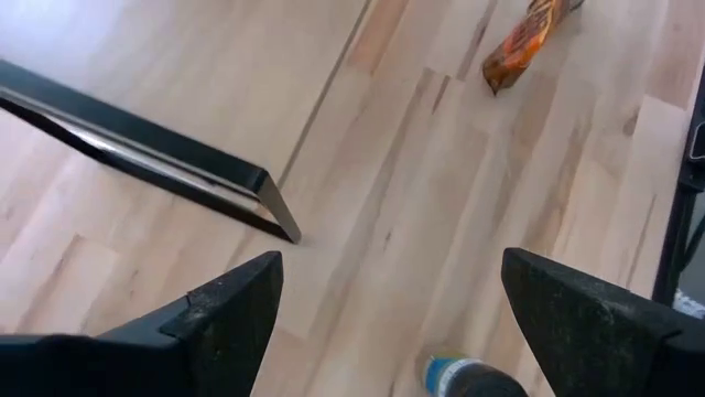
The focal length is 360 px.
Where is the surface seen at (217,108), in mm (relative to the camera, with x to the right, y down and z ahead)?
(-71, -48, 184)

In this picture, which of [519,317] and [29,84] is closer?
[519,317]

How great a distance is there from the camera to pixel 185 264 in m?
0.307

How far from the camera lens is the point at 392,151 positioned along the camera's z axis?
13.35 inches

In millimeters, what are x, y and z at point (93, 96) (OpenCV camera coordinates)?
(-133, -53, 180)

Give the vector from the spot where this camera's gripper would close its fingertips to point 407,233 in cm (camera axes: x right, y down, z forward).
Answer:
(3.7, 1.0, 21.3)

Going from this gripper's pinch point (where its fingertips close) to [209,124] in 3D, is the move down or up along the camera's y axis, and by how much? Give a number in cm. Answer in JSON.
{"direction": "up", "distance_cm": 5.9}

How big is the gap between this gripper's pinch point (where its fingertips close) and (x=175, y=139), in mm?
112

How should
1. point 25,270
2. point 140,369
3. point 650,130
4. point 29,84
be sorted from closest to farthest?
point 140,369 → point 29,84 → point 25,270 → point 650,130

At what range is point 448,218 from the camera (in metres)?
0.328

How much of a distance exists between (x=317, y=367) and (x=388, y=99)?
25.2 centimetres

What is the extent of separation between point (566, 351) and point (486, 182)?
277 mm

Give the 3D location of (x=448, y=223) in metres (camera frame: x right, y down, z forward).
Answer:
(0.086, 0.020, 0.327)

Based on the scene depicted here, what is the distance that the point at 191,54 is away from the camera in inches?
7.45

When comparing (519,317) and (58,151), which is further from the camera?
(58,151)

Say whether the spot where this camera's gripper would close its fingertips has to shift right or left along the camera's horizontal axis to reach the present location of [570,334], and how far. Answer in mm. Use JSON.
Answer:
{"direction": "right", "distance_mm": 36}

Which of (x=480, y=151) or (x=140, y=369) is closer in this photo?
(x=140, y=369)

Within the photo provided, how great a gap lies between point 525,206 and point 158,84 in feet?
1.019

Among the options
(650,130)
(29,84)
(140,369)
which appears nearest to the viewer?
(140,369)

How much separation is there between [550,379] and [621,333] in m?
0.028

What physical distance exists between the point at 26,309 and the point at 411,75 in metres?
0.398

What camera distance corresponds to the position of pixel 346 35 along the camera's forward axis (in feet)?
0.648

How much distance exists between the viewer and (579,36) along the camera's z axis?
37.9 cm

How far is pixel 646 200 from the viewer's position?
1.125ft

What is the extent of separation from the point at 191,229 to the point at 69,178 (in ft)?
0.398

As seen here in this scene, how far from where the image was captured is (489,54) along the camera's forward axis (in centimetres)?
36.9

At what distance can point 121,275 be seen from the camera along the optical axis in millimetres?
303
